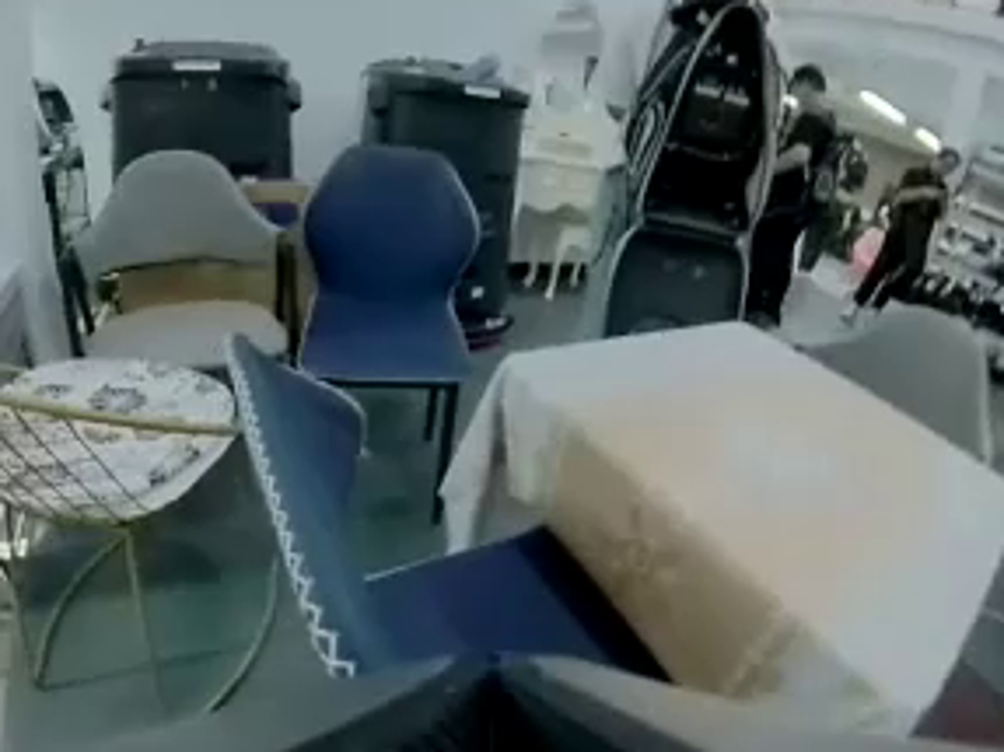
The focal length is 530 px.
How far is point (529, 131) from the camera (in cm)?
255.3
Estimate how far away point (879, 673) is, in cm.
34.6
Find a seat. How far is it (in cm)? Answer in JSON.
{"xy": [519, 596], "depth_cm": 65.8}
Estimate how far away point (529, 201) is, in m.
2.387
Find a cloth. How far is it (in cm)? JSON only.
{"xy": [799, 550], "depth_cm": 46.5}
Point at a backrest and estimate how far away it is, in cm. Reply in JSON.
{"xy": [386, 215], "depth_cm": 127.4}
